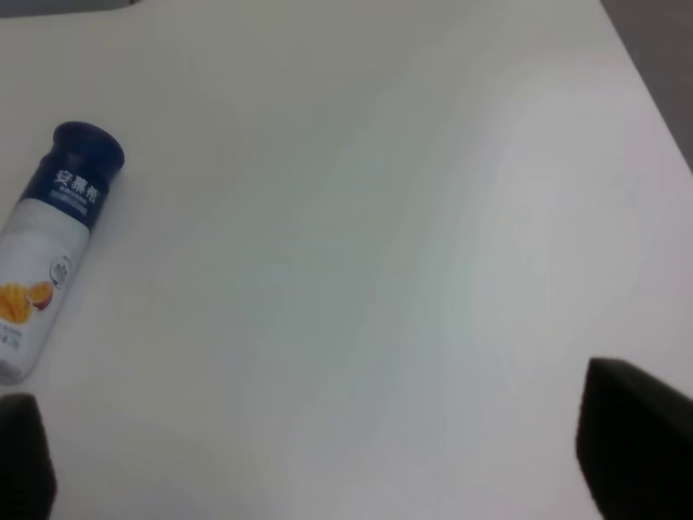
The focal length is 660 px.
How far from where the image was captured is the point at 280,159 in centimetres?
51.2

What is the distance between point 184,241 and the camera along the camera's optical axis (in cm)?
46.6

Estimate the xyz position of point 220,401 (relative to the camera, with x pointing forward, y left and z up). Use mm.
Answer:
(397, 79, -76)

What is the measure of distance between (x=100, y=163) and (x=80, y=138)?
0.020m

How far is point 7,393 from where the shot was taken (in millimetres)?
397

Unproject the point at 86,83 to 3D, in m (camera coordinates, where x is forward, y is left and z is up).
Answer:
(0.560, 0.223, 0.158)

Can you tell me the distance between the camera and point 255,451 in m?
0.380

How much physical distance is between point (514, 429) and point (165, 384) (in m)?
0.210

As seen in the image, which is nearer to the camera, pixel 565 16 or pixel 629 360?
pixel 629 360

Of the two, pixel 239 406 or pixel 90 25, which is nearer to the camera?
pixel 239 406

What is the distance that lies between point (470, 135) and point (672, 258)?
17.4cm

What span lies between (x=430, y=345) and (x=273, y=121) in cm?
23.3

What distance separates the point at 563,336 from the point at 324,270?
162 millimetres

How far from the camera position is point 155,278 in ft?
1.468

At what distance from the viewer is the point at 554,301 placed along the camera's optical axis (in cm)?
43.9

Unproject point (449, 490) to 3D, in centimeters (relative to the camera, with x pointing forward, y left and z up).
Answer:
(36.8, -5.3, -11.9)

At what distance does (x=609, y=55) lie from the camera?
58.5cm

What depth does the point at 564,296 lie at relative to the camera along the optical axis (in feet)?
1.448

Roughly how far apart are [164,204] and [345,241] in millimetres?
137

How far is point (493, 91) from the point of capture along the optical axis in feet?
1.829

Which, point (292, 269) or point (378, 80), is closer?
point (292, 269)
